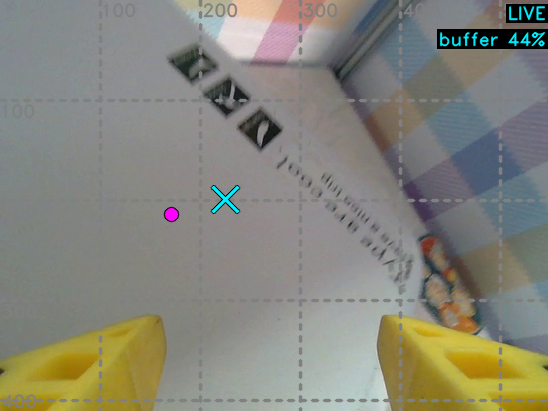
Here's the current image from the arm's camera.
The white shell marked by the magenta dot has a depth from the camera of 163 mm.
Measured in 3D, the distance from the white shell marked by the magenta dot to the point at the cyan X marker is 30 mm.
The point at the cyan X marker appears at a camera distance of 180 mm.
